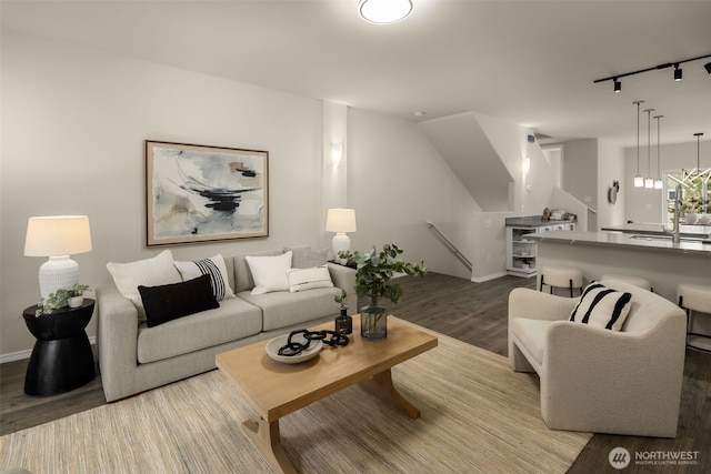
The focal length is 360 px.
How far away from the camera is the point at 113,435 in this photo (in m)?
2.04

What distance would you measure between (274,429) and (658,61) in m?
4.56

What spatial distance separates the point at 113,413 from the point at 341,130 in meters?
3.99

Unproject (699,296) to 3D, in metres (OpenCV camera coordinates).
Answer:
(2.75, 0.48, 2.85)

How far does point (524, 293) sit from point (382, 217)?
128 inches

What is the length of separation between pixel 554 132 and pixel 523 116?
76.7 inches

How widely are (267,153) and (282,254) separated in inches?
52.4

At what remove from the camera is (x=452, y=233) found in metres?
6.85

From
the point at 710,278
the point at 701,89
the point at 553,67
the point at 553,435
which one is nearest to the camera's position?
the point at 553,435

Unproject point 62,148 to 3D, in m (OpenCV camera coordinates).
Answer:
(-2.54, -0.77, 3.09)

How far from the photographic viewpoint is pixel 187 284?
2.81 meters

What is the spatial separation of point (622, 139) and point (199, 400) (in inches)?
374

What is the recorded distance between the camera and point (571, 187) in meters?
8.30

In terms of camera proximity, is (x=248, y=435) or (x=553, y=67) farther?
(x=553, y=67)

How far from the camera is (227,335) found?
281 cm

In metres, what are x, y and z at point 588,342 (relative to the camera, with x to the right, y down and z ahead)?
(1.29, 0.58, 1.97)

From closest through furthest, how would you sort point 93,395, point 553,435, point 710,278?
point 553,435 → point 93,395 → point 710,278

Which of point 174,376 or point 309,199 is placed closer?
point 174,376

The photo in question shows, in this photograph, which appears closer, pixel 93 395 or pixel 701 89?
pixel 93 395

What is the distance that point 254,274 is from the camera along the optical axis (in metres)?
3.53

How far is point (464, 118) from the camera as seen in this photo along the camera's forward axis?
5.45 meters

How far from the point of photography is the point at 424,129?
20.3 feet

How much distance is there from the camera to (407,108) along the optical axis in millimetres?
5184
